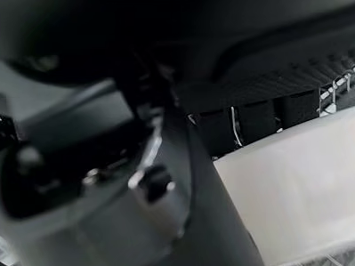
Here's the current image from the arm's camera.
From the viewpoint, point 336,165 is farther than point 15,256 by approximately 0.041 meters.
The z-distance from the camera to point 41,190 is 0.064 meters.
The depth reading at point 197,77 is 0.075 meters.
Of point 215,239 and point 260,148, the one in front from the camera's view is point 215,239.
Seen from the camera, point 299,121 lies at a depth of 0.107 meters.
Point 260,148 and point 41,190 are 0.073 meters apart.
